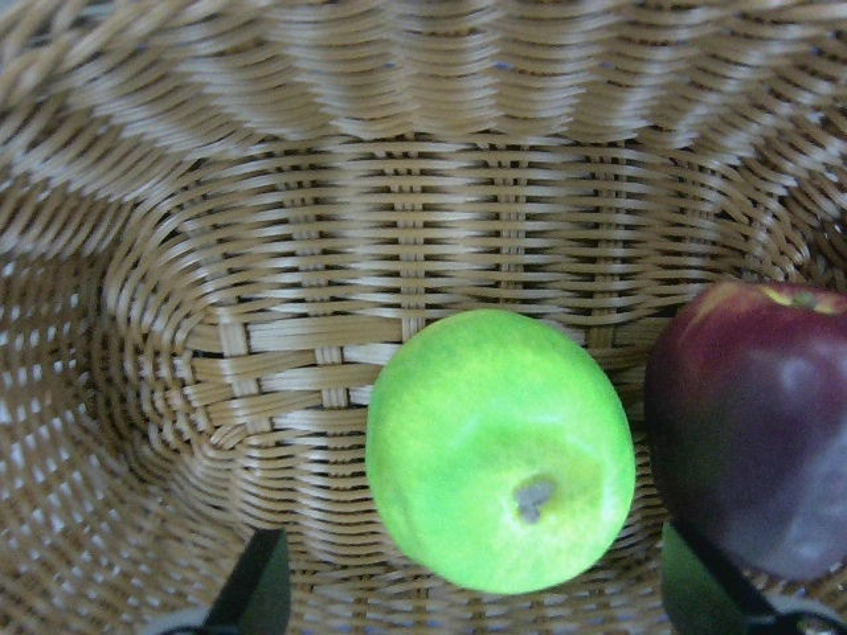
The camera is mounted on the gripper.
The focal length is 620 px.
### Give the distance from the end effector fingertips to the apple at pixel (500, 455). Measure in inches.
1.0 inches.

